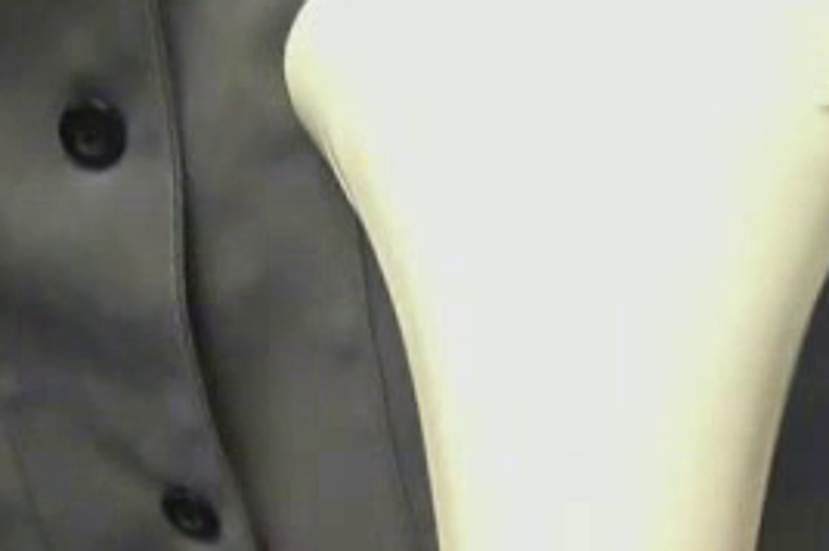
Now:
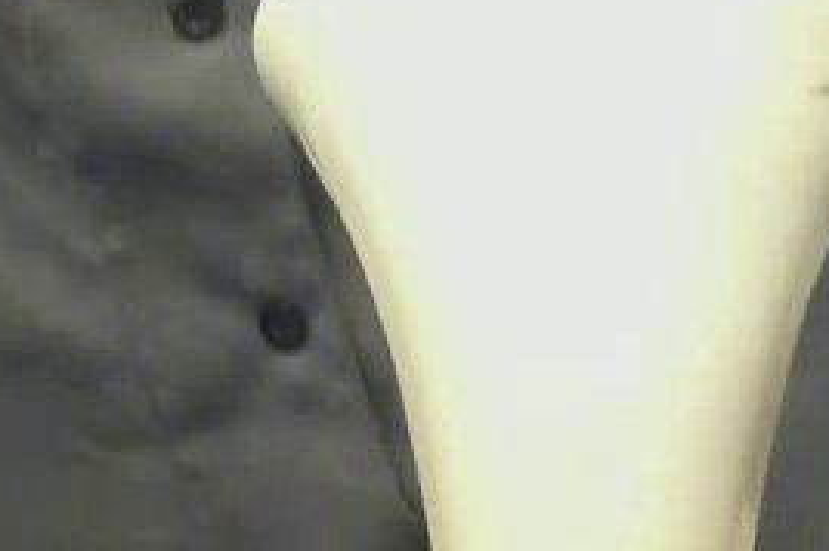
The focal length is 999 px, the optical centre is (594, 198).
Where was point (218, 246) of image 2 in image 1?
[112, 404]
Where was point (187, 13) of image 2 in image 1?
[79, 130]
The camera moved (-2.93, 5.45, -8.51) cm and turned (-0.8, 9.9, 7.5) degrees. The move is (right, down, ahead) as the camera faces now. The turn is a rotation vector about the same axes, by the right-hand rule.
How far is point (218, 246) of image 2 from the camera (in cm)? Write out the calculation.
In image 1: (112, 404)
Lens distortion: too large to triangulate
Depth by eye ≈ 26.5 cm
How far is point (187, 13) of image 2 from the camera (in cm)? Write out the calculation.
In image 1: (79, 130)
Lens distortion: too large to triangulate
Depth by eye ≈ 24.8 cm
